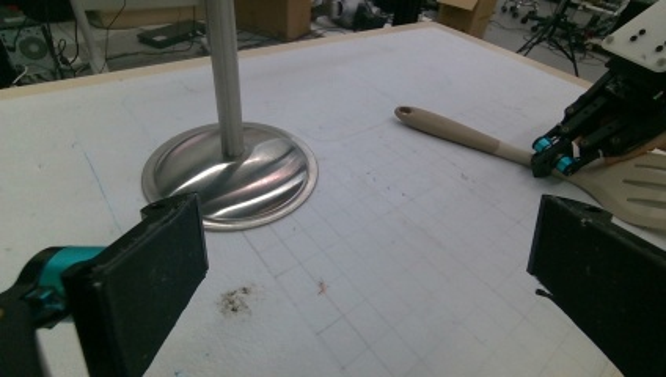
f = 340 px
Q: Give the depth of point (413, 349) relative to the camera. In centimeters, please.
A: About 20.2 centimeters from the camera.
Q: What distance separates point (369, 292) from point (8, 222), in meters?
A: I get 0.257 meters.
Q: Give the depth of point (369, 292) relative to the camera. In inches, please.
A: The camera is 8.9 inches from point (369, 292).
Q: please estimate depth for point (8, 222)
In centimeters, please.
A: 23.8 centimeters, roughly.
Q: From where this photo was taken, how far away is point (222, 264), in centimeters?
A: Estimated at 23.1 centimeters.
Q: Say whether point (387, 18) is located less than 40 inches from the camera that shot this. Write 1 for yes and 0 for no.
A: 0
